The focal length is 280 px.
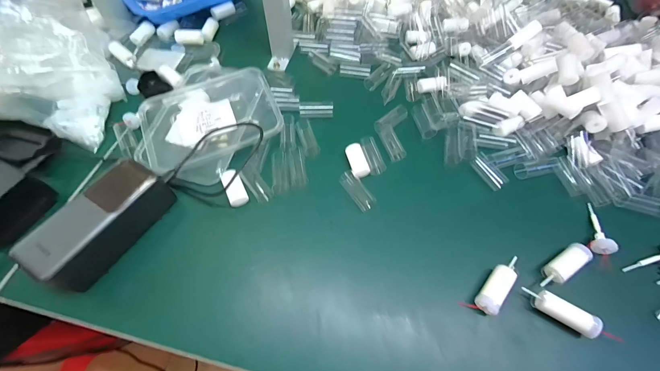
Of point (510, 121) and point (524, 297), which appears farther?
point (510, 121)

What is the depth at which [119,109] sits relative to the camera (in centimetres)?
41.3

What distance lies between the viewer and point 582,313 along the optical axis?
0.878ft

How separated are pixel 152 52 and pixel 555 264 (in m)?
0.636

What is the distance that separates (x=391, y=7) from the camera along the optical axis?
1.681 feet

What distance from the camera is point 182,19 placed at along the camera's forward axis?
0.509 m

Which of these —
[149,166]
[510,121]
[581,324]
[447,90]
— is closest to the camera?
[581,324]

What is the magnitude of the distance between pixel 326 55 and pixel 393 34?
12.7cm

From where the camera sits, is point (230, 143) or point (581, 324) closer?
point (581, 324)

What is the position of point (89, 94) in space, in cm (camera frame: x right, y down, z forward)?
(-32.7, -12.3, 38.6)

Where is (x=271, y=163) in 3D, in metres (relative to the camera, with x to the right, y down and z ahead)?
(-0.073, -0.028, 0.357)

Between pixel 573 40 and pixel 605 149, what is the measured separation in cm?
16.9

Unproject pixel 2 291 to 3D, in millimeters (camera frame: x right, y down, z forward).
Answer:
(-329, 106, 285)

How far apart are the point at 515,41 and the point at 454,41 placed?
0.087 meters

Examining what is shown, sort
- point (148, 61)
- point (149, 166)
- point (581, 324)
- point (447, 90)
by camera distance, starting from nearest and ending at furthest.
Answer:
point (581, 324) → point (149, 166) → point (447, 90) → point (148, 61)

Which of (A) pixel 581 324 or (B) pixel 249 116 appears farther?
(B) pixel 249 116

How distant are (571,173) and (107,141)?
2.014 ft

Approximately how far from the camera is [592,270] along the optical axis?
0.975ft

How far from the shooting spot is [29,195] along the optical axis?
0.308m

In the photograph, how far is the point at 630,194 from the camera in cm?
34.7

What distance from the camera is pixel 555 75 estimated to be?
38.9 centimetres

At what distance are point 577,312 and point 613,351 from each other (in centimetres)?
4.8

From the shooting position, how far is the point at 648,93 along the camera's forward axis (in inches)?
14.93
